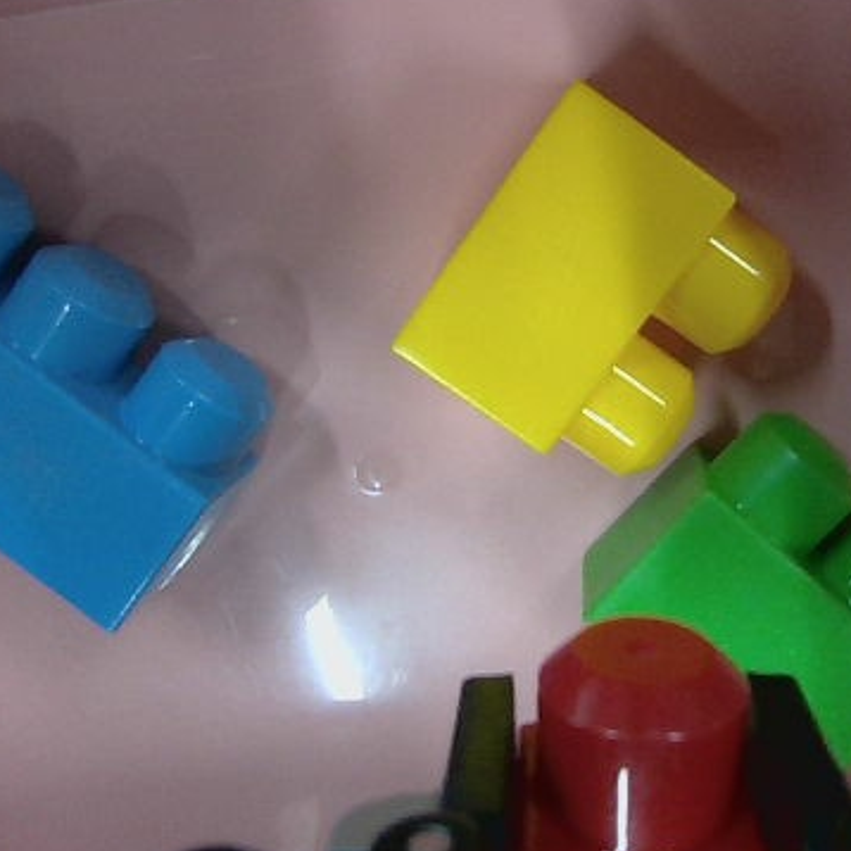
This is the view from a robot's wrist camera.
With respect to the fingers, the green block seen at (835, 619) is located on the right.
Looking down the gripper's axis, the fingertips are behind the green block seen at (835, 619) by 5.9 centimeters.
